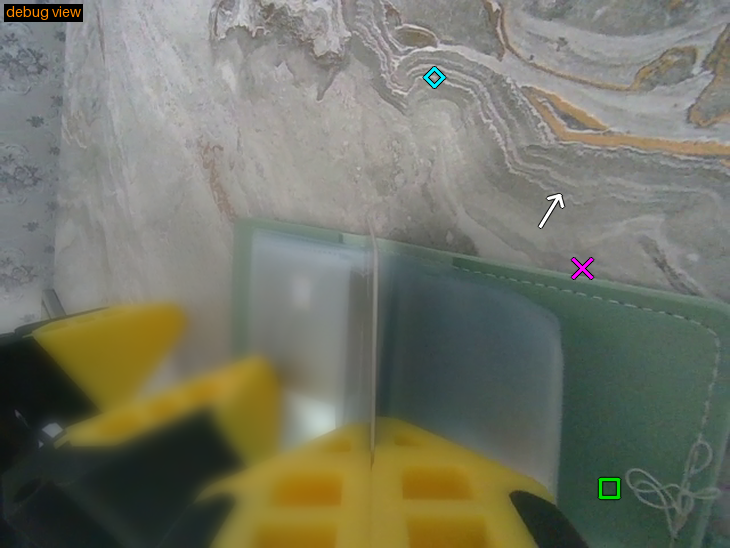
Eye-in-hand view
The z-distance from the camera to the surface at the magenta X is 94 mm.
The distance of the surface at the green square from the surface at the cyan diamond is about 106 mm.
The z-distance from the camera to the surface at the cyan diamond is 119 mm.
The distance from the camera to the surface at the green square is 91 mm.
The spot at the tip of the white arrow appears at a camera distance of 97 mm.
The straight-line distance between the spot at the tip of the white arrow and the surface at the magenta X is 17 mm.
